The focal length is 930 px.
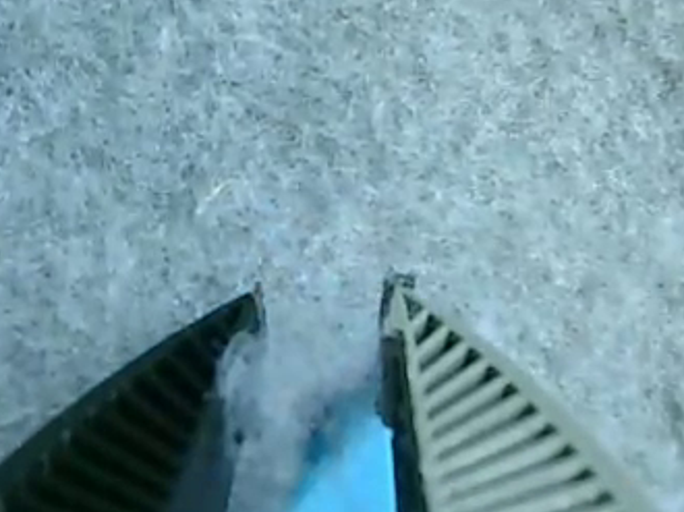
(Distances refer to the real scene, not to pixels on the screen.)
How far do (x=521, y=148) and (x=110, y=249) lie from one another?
0.232ft

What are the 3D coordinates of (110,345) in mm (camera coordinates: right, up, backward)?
(-36, -14, -145)

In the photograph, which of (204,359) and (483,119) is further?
(483,119)

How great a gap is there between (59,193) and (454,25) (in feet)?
0.228

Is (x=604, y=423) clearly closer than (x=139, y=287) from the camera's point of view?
No

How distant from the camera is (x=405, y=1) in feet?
0.497

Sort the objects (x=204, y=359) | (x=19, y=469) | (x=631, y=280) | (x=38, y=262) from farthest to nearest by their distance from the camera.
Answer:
1. (x=631, y=280)
2. (x=38, y=262)
3. (x=204, y=359)
4. (x=19, y=469)

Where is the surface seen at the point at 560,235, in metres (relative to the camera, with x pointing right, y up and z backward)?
(0.038, 0.004, -0.165)

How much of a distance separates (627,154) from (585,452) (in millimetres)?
83

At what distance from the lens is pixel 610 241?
168 millimetres

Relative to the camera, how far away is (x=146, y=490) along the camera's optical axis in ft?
0.321

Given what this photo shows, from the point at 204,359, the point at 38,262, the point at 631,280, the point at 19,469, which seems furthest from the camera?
the point at 631,280

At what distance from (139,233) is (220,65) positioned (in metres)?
0.029

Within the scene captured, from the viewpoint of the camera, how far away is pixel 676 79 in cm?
16.8

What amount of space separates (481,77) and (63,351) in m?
0.081

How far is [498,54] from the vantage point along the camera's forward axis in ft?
0.516

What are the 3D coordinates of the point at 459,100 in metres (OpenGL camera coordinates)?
(0.020, 0.026, -0.156)

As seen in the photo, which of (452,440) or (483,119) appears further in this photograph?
(483,119)

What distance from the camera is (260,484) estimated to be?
6.11 inches

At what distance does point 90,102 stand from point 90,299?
30 millimetres

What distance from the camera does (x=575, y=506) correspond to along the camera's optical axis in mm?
90

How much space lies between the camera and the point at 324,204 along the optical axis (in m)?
0.152

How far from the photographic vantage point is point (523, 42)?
0.158 meters
